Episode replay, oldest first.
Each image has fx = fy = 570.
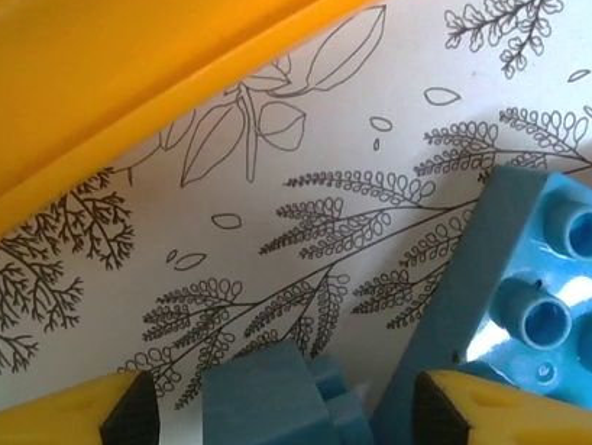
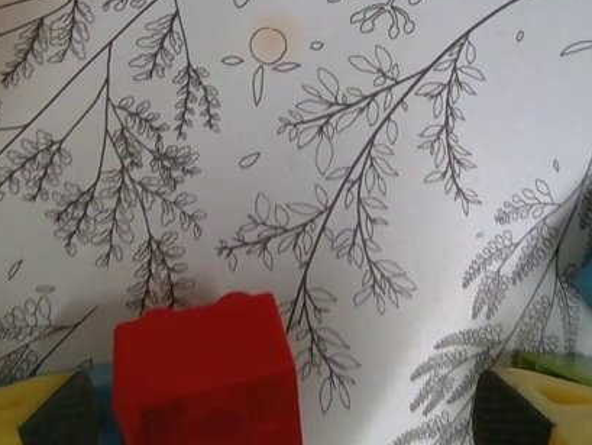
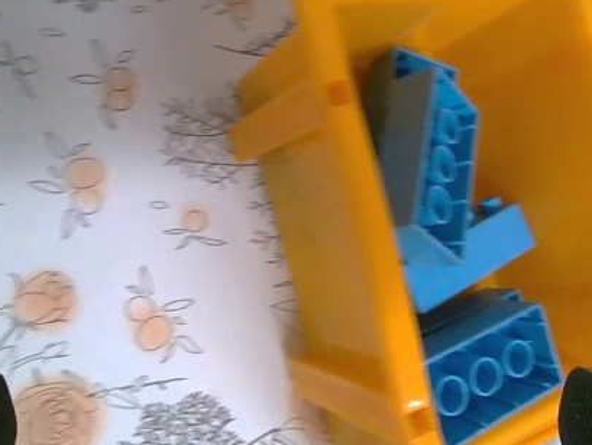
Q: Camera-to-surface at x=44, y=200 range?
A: about 7.4 in
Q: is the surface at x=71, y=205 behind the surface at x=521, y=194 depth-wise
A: no
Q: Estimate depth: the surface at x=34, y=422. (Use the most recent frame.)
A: about 7.1 in
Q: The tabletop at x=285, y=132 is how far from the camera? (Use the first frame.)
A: about 4.1 in
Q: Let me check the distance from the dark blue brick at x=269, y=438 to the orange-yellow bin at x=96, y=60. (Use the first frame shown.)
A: about 2.1 in
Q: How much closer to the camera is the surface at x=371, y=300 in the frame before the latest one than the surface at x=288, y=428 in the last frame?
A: 3.2 in
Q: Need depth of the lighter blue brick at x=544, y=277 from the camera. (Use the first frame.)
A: about 3.9 in
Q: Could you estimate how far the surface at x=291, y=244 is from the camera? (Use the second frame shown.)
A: about 5.3 in
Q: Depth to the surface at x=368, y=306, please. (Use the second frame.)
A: about 5.4 in
